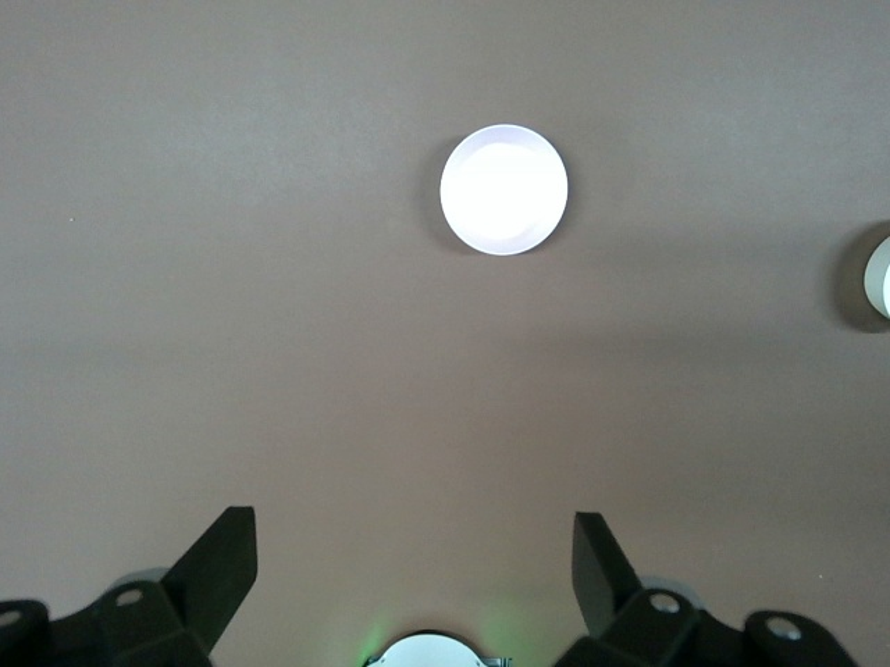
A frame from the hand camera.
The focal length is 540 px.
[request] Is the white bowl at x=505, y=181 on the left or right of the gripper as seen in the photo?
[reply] Right
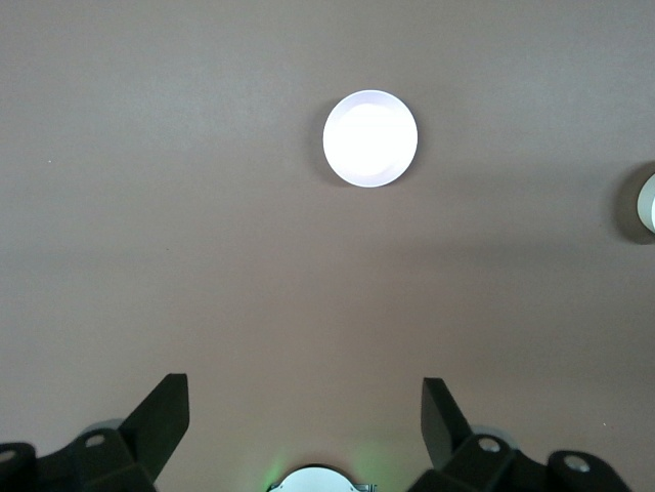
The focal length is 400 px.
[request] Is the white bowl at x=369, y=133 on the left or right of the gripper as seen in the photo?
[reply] Right
